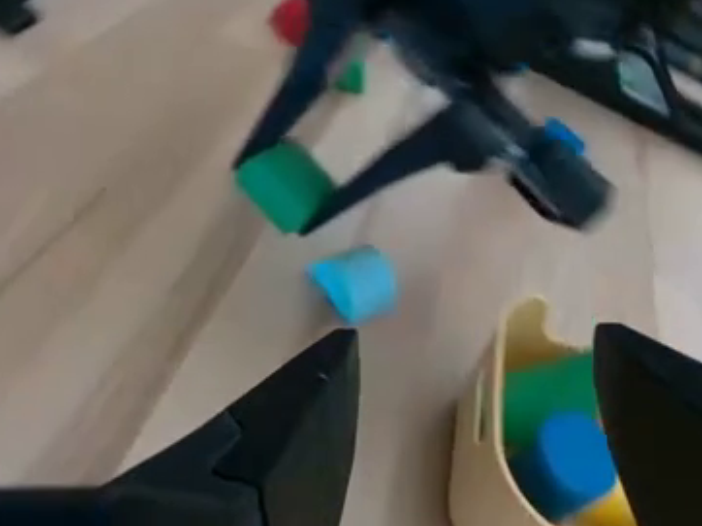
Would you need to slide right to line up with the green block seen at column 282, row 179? Nope.
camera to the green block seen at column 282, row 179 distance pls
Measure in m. ~0.236 metres.
